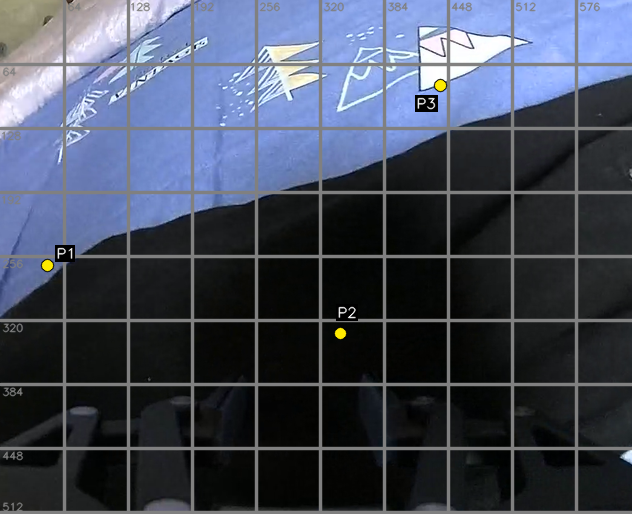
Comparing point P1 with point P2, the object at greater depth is point P1.
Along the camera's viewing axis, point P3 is 10.9 inches out.
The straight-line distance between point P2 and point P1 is 12.1 inches.
